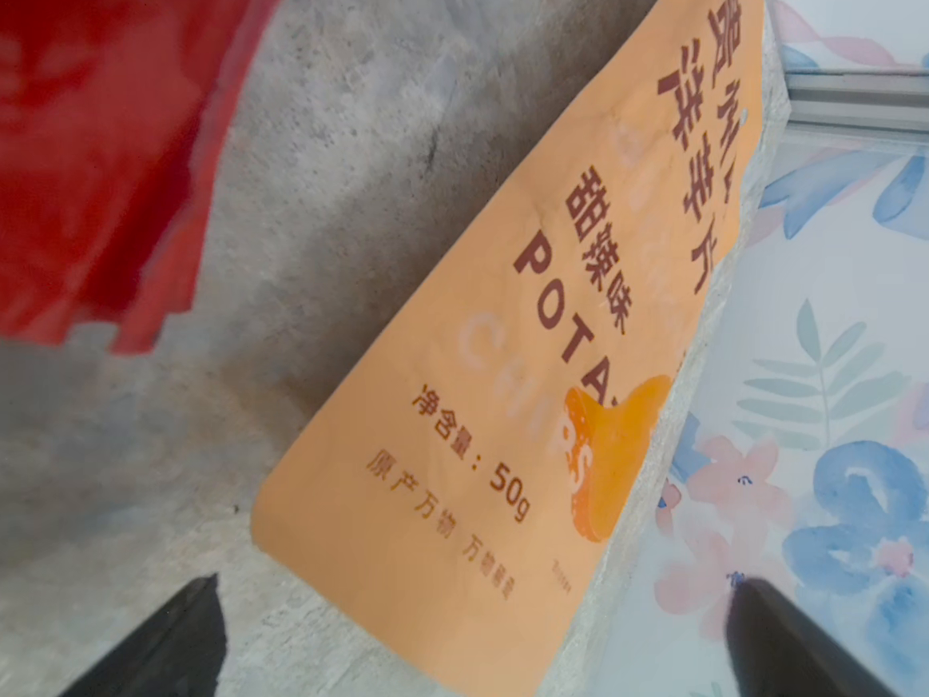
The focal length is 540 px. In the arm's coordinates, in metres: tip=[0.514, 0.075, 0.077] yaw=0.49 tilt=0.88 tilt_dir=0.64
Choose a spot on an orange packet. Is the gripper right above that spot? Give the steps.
Orange packet: at (442, 499)
Going straight down, the gripper lands at: (404, 543)
Error right in the picture ≈ 0.010 m
Error up in the picture ≈ 0.004 m
Picture right, in the arm's axes = (cos(yaw), sin(yaw)) = (cos(0.49), sin(0.49)) = (0.882, 0.471)
Picture up, in the arm's axes = (-sin(yaw), cos(yaw)) = (-0.471, 0.882)
Move = error right × picture right + error up × picture up = 0.010 × (0.882, 0.471) + 0.004 × (-0.471, 0.882) = (0.007, 0.008) m
Target = tip + move = (0.514, 0.075) + (0.007, 0.008) = (0.521, 0.083) m
Distance to move = √(0.007² + 0.008²) = 0.011 m
Lined up (within 0.02 m)? 0.011 < 0.02, so yes
